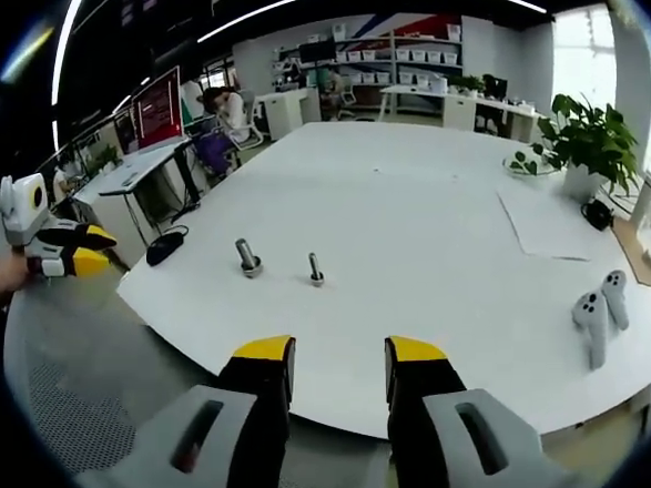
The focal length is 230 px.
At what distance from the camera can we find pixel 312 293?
1.130 ft

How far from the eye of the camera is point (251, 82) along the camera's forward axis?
5.04 meters

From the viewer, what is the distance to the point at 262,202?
1.869 feet

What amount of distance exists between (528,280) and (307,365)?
0.38 meters

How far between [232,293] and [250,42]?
7.03 metres

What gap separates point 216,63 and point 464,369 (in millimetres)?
7449

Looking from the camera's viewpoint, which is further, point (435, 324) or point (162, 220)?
point (162, 220)

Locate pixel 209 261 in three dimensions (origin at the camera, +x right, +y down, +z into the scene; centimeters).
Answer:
(-23.3, 3.6, 42.8)

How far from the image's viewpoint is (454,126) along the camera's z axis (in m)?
2.39

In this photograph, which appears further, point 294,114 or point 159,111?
point 294,114

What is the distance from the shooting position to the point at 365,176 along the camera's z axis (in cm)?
60.2

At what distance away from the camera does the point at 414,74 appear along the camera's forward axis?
13.176ft

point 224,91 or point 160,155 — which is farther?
point 224,91

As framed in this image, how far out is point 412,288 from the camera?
32.5cm

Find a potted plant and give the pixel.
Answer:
(588,149)

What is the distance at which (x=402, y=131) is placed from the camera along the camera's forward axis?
91.2 cm

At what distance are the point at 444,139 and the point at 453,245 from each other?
66.4 cm

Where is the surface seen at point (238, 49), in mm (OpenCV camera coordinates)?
(-2438, -5345, 4474)
